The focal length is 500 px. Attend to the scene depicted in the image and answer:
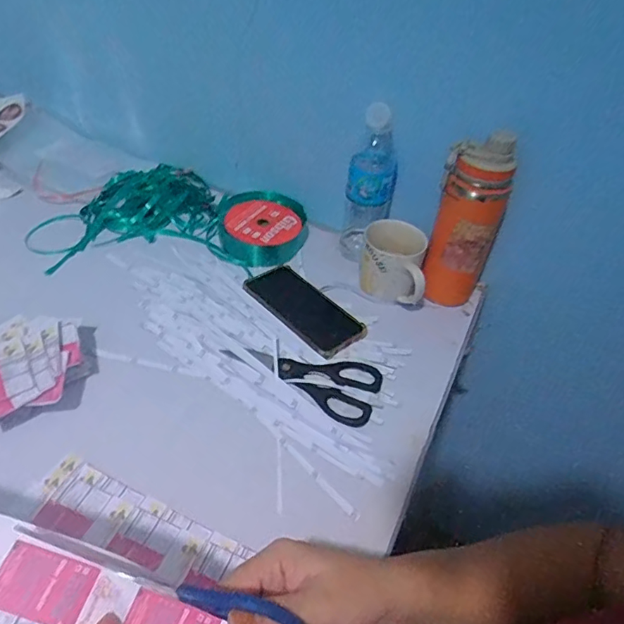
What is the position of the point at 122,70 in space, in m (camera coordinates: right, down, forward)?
(-0.318, -0.407, 0.844)

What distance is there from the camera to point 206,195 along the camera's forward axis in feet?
2.76

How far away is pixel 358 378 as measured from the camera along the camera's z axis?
1.946 feet

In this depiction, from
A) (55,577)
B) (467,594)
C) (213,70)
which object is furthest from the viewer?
(213,70)

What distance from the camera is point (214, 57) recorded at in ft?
2.48

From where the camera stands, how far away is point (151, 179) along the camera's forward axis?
0.85 m

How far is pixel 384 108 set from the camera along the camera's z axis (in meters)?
0.63

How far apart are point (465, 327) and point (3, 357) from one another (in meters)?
0.56

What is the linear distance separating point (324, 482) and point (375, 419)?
96 millimetres

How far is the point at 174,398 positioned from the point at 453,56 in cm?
45.4

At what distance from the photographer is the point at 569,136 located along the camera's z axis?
459 mm

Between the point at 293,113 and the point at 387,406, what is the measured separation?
45.9 centimetres

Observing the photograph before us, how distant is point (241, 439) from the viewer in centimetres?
52.9

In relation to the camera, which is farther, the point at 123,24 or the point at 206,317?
the point at 123,24

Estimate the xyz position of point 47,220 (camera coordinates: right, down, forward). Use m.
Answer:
(-0.410, -0.141, 0.779)

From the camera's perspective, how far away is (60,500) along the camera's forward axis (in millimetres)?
464

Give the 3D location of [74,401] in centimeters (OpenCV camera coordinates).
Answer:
(-25.8, 9.7, 54.7)

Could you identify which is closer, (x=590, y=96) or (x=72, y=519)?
(x=590, y=96)

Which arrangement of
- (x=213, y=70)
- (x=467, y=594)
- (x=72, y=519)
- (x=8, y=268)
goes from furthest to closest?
1. (x=213, y=70)
2. (x=8, y=268)
3. (x=72, y=519)
4. (x=467, y=594)

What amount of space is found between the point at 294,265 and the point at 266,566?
47.0cm

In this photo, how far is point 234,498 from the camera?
1.590 feet

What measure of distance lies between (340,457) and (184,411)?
175 millimetres

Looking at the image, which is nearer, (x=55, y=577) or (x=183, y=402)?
(x=55, y=577)
